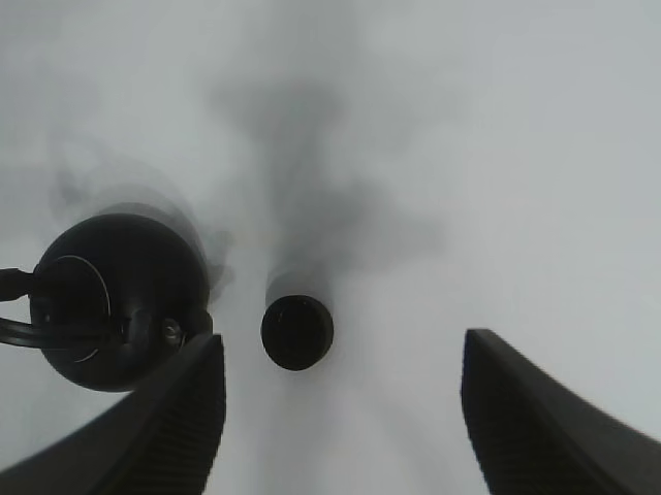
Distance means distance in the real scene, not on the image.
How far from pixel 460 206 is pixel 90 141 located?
32.6cm

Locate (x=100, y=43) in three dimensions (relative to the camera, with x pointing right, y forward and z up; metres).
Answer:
(-0.202, 0.459, 0.164)

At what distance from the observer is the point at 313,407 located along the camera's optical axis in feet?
1.266

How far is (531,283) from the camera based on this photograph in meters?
0.334

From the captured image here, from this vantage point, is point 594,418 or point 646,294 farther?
point 646,294

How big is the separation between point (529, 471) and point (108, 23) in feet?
1.599

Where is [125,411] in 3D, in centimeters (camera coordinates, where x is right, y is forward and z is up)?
(-3.3, 8.4, -3.0)

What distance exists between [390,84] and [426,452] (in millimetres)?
258

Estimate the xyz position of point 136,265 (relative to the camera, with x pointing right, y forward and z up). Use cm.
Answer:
(-13.1, 35.0, -2.4)

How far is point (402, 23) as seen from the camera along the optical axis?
369mm

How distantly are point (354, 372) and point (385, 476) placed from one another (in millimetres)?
73

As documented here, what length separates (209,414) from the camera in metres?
0.107

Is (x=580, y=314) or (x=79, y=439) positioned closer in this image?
(x=79, y=439)

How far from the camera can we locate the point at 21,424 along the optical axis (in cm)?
47.7

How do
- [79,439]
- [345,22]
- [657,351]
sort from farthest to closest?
[345,22] > [657,351] > [79,439]

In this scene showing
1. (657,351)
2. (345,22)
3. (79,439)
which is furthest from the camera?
(345,22)

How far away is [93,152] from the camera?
460 mm

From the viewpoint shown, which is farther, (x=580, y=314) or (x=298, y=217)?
(x=298, y=217)

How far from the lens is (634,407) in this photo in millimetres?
310

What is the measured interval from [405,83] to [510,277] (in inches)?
6.03

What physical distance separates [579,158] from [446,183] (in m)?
0.083

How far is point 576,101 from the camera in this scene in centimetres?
32.8

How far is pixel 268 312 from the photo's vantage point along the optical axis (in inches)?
14.36
